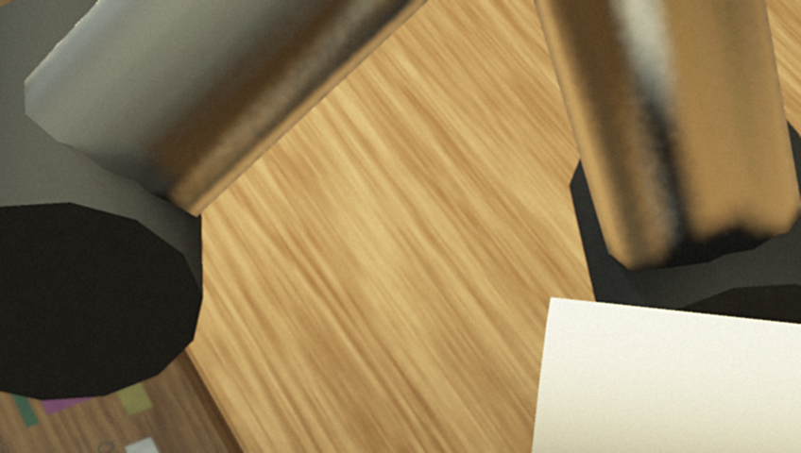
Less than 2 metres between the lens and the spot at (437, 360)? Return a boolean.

true

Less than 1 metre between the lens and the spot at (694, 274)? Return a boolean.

true

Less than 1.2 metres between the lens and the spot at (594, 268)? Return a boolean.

true

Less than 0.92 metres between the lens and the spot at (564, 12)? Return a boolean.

true

